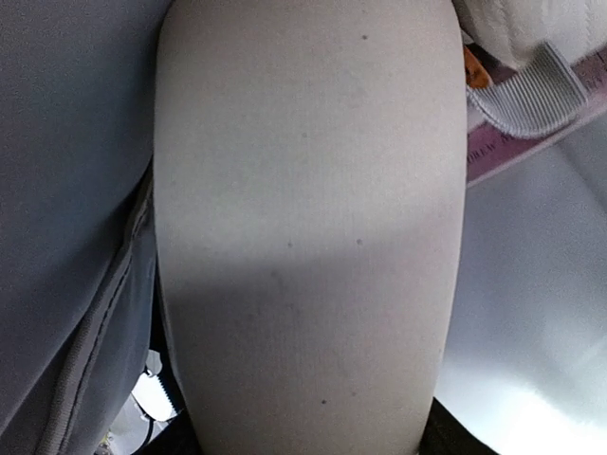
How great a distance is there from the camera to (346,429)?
2.42 inches

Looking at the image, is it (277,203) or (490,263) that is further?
(490,263)

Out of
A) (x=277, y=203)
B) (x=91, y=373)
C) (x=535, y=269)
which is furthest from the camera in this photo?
(x=535, y=269)

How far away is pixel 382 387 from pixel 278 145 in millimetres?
54

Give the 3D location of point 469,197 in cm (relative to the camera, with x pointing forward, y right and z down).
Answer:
(12.8, 7.0, -1.2)

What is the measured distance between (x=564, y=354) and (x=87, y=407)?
0.188 meters

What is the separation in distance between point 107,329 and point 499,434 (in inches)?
7.26

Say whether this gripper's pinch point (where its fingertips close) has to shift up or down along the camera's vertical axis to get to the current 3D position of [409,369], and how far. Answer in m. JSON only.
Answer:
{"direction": "up", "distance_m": 0.023}

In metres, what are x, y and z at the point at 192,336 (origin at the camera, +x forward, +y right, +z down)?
(0.062, -0.024, 0.023)

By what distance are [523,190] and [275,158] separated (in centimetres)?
10.9

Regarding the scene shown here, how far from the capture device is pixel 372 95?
56mm

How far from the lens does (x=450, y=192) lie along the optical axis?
0.064 m

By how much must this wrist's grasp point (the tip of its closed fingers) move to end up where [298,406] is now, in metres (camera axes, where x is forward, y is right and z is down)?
(-0.031, -0.004, -0.016)

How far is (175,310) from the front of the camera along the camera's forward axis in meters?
0.062

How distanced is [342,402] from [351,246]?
3.4 cm

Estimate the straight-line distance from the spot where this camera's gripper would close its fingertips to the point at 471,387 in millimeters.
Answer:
93

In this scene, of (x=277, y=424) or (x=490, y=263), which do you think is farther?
(x=490, y=263)

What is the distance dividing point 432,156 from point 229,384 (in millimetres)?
64

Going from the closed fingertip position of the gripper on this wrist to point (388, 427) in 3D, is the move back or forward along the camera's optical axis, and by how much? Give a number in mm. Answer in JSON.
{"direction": "back", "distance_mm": 30}

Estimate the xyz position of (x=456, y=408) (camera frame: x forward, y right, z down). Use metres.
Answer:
(0.137, 0.078, 0.095)

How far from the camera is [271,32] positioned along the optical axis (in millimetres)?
54

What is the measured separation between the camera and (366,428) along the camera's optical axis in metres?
0.061

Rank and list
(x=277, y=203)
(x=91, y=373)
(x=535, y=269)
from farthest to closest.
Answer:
1. (x=535, y=269)
2. (x=91, y=373)
3. (x=277, y=203)

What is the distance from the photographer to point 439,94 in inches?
2.36

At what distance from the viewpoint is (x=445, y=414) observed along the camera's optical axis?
2.60 inches

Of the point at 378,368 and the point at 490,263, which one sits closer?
the point at 378,368

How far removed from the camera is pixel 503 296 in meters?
0.122
